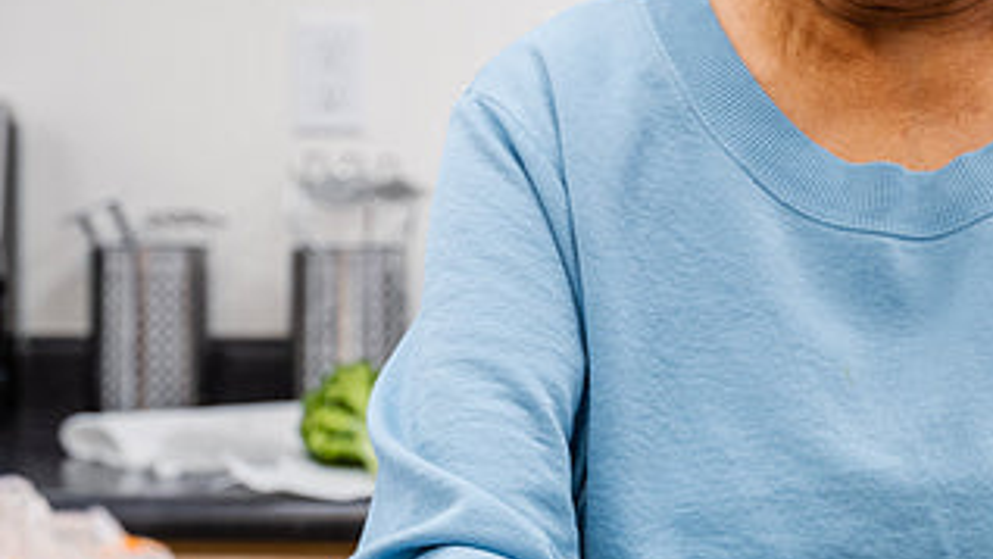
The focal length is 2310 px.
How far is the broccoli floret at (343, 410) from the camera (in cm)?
222.5
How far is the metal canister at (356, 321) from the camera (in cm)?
252.1
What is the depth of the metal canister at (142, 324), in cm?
252.0
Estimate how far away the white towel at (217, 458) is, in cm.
227.5
